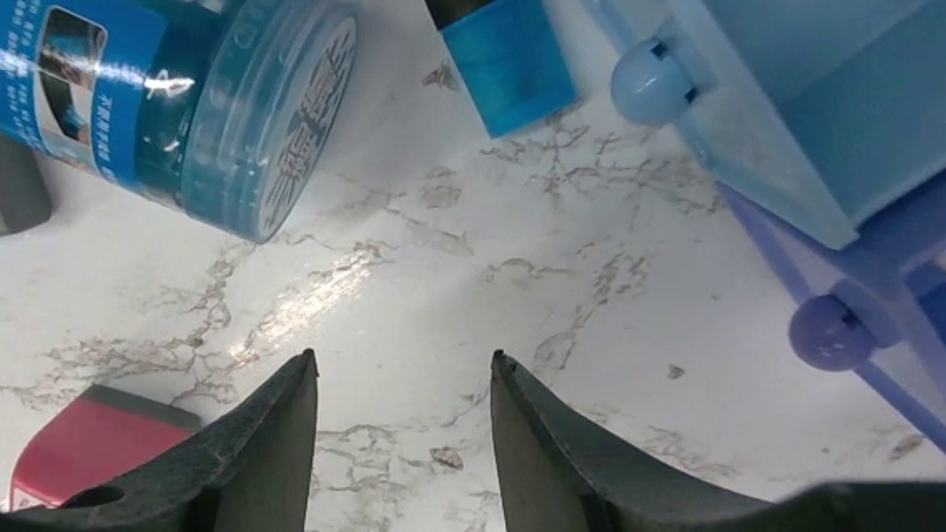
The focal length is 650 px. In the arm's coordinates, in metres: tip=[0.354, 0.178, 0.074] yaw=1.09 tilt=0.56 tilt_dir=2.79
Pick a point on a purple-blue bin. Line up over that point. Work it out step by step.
Purple-blue bin: pixel (881, 341)
Where the gripper would land: (418, 288)
Offset right in the picture ≈ 0.112 m
Offset up in the picture ≈ 0.006 m (measured in the arm's xy plane; from this camera angle, the point appears below the landing spot)
Picture right, in the arm's axes = (cos(yaw), sin(yaw)) = (cos(1.09), sin(1.09)) = (0.462, 0.887)
Picture up, in the arm's axes = (-sin(yaw), cos(yaw)) = (-0.887, 0.462)
Move = offset right × picture right + offset up × picture up = 0.112 × (0.462, 0.887) + 0.006 × (-0.887, 0.462) = (0.046, 0.102) m
Target = tip + move = (0.354, 0.178) + (0.046, 0.102) = (0.400, 0.280) m
Length of the move = √(0.046² + 0.102²) = 0.112 m
Lined up before moving (within 0.02 m)? 0.112 ≥ 0.02, so no
